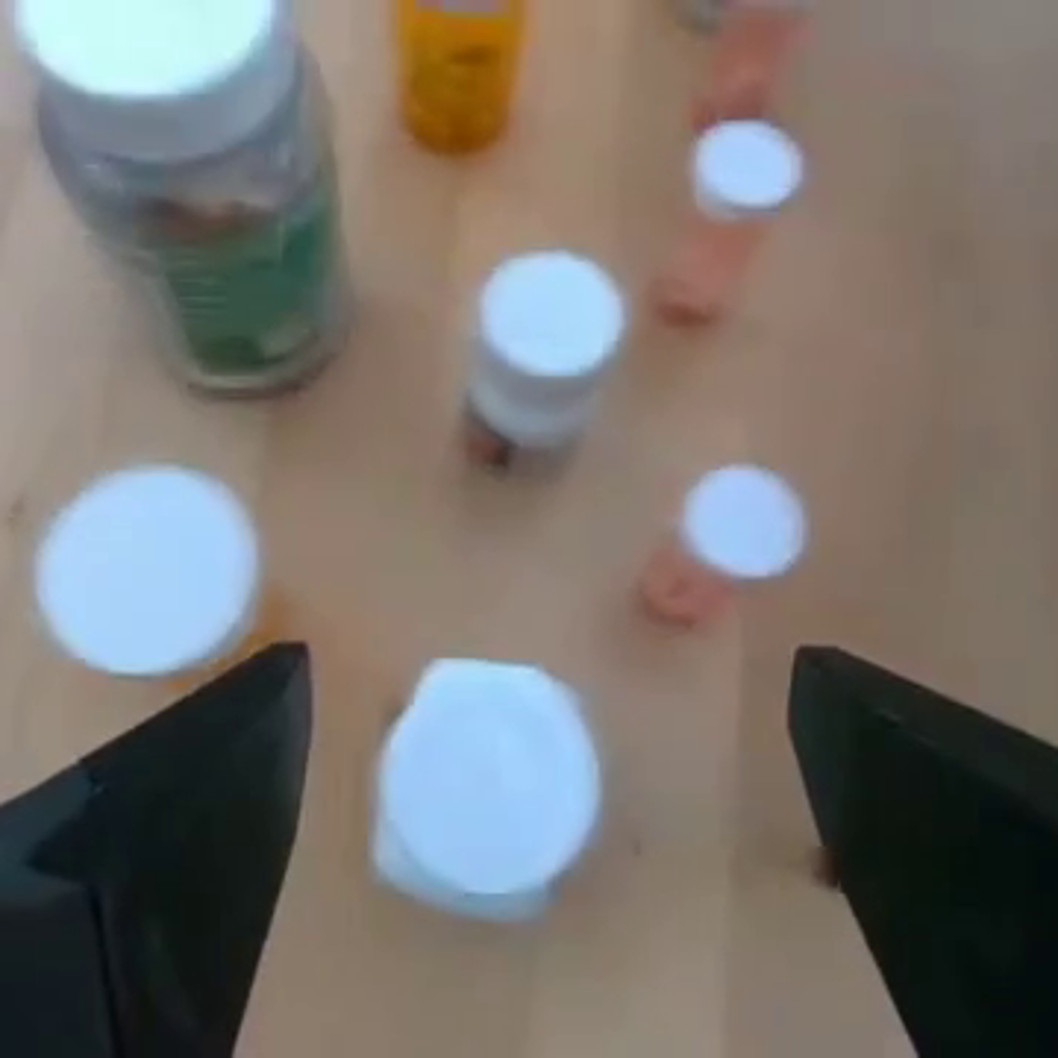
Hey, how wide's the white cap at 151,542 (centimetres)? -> approximately 4.3 centimeters
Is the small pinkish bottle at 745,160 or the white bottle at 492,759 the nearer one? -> the white bottle
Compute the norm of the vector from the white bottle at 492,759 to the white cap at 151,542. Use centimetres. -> approximately 8.0 centimeters
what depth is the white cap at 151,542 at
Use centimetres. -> approximately 19.0 centimeters
